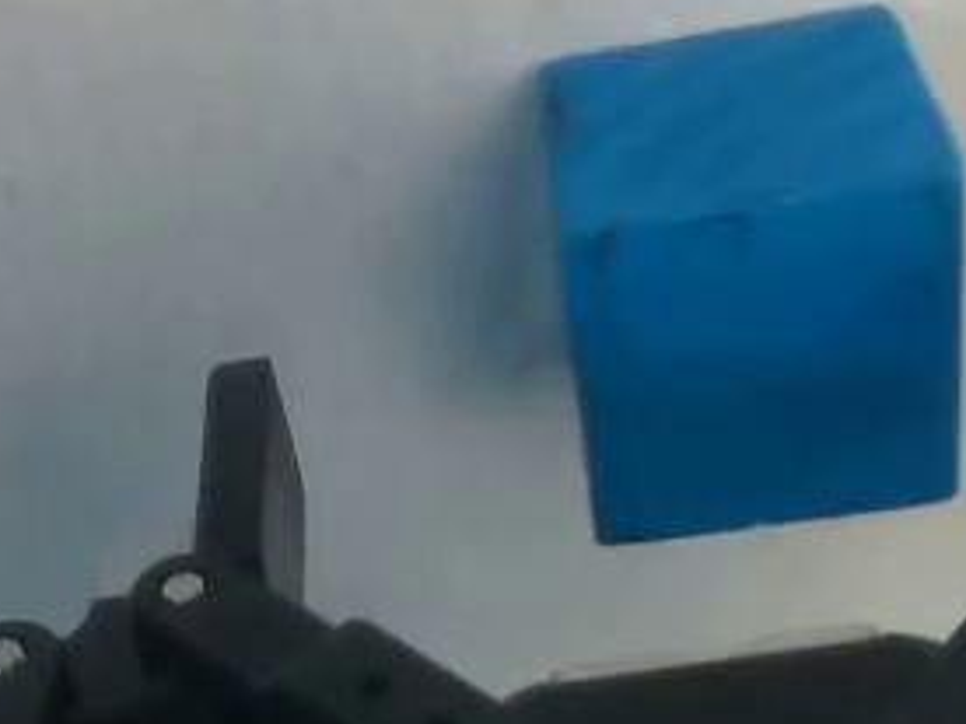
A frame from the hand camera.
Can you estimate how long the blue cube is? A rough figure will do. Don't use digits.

seven centimetres

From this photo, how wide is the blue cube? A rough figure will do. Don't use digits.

five centimetres

